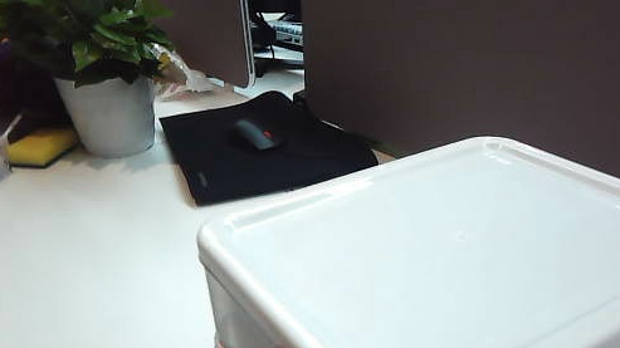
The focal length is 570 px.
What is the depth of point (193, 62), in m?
1.242
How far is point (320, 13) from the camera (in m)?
0.873
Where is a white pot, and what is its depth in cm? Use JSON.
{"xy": [111, 111], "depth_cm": 88.3}
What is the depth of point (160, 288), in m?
0.621
